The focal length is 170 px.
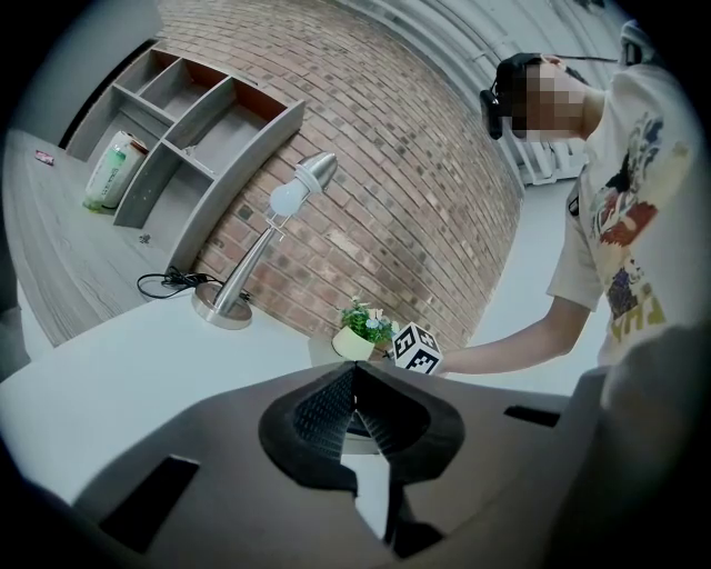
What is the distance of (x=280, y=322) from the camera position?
0.533m

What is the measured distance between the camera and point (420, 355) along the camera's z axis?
0.846 ft

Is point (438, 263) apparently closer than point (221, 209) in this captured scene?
No

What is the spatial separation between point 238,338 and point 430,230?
784 mm

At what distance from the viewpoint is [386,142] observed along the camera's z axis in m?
0.558

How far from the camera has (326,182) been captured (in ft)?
0.787

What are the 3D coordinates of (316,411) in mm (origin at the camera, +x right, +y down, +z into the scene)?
(-16, 55, 60)

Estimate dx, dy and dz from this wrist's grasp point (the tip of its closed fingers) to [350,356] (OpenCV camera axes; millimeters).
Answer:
(-19, 166, 363)

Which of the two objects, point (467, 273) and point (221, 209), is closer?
point (221, 209)

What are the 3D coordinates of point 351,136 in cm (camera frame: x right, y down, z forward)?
(-0.9, -54.5, 51.1)

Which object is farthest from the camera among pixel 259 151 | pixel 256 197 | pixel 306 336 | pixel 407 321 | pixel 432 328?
pixel 432 328

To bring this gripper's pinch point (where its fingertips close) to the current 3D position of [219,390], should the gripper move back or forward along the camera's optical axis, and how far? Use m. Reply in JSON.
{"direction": "forward", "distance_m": 0.064}

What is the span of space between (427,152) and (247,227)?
81.1 cm

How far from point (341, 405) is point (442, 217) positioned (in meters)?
0.840

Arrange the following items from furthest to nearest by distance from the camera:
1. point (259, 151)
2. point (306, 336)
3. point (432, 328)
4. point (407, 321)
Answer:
point (432, 328)
point (407, 321)
point (306, 336)
point (259, 151)

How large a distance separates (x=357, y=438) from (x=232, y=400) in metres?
0.319

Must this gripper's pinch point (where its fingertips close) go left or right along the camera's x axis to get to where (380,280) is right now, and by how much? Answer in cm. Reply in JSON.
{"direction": "right", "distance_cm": 9.4}

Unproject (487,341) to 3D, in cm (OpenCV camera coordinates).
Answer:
(82.5, 37.1, 85.3)

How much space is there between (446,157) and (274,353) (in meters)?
1.072

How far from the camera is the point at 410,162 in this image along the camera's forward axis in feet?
1.990

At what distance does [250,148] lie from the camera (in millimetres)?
315

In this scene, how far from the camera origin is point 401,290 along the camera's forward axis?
0.687 metres

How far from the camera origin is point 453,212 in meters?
0.728

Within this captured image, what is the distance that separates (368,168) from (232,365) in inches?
27.59

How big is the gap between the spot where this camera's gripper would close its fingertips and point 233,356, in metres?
0.285

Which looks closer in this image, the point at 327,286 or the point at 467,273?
the point at 327,286

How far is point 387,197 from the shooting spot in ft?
1.962
